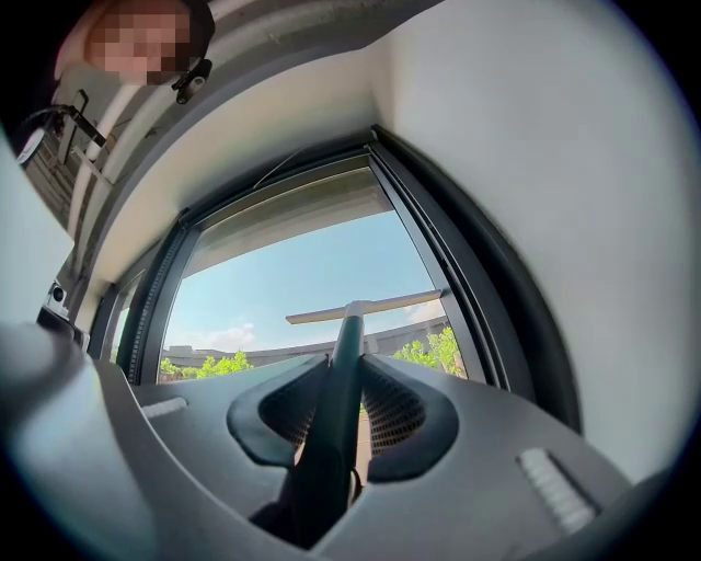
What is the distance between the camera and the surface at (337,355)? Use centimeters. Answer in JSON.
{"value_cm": 10.8}
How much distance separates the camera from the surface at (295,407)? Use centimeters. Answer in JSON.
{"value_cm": 6.7}
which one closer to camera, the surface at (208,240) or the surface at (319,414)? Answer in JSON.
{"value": "surface at (319,414)"}
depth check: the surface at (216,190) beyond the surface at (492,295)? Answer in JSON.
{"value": true}
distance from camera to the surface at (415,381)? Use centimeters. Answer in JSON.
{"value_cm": 6.4}
